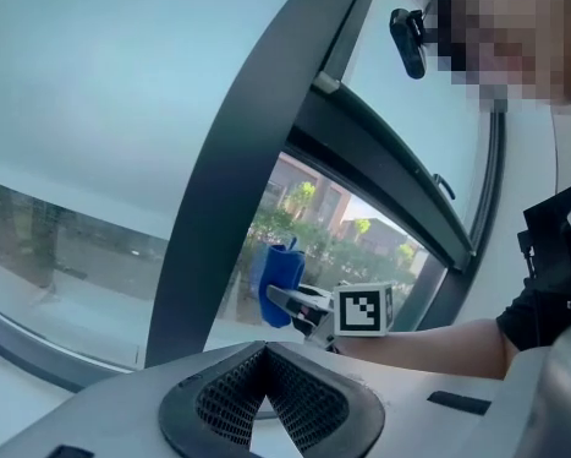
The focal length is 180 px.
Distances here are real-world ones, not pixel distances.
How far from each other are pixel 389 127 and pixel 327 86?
0.129m

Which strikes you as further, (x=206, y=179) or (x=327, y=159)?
(x=327, y=159)

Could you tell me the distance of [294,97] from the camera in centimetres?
18.3

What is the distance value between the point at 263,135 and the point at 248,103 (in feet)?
0.117

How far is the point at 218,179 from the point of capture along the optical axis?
0.171 m

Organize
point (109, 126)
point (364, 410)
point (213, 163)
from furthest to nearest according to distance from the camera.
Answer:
1. point (109, 126)
2. point (213, 163)
3. point (364, 410)

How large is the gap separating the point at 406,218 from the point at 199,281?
0.459 m

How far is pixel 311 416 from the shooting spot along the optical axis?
0.059m

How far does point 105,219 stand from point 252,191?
25.8cm

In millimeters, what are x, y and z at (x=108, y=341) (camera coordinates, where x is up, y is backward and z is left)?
(-260, -272, 419)

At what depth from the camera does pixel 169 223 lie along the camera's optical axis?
0.860 ft

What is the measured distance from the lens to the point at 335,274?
1.501 feet

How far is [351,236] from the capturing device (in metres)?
0.448

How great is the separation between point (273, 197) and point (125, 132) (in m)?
0.273

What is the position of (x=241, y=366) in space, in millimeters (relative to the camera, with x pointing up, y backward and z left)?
(-65, -71, 19)

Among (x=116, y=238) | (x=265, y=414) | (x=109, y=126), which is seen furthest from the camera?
(x=265, y=414)

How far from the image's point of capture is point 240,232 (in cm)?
18.9

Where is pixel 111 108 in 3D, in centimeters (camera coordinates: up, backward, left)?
(20.2, -19.3, 26.1)

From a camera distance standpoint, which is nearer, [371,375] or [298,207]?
[371,375]

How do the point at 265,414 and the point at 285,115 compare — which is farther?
the point at 265,414

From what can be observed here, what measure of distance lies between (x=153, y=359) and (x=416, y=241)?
736 mm

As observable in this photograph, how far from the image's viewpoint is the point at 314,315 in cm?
24.5

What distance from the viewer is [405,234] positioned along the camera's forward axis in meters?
0.530
